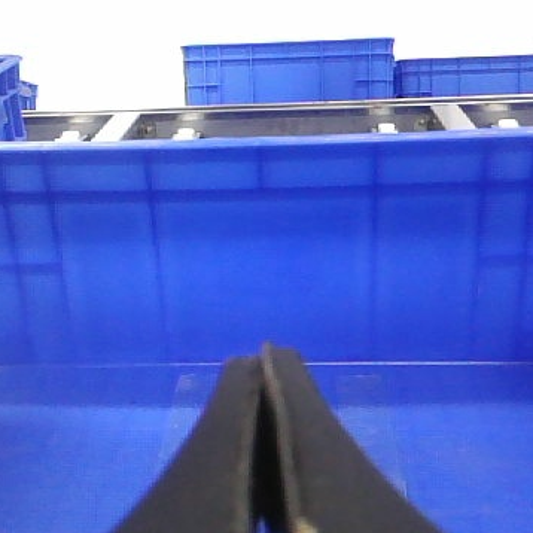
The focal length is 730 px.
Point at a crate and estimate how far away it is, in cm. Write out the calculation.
Position in the image: (291, 72)
Opposite edges: (184, 76), (394, 68)
Size in pixels = √((394 − 184)² + (76 − 68)²) = 210 px
Actual size ≈ 42.3 cm
Distance = focal length × actual size ÷ size in pixels = 730 × 42.3 ÷ 210 = 147.0 cm
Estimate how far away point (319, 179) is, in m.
0.447
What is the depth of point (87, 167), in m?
0.453
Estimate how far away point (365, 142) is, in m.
0.438
